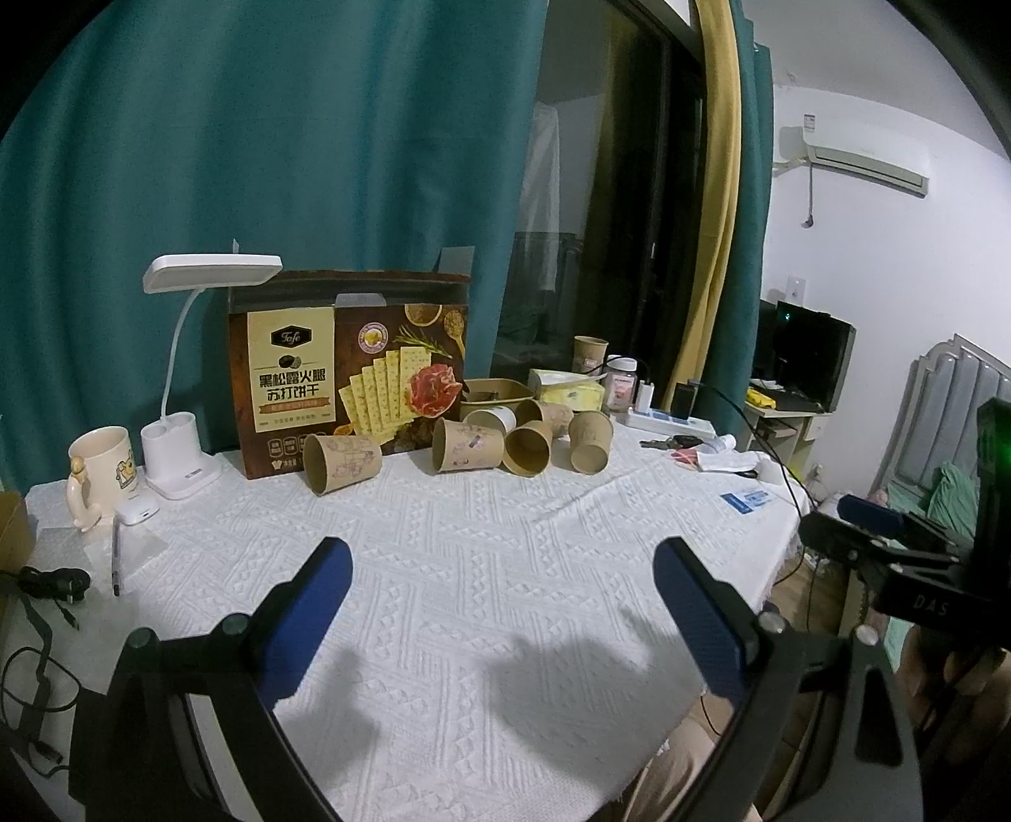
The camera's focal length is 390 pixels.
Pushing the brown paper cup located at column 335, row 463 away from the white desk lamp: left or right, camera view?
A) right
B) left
A

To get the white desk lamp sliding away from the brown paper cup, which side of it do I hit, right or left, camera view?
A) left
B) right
B

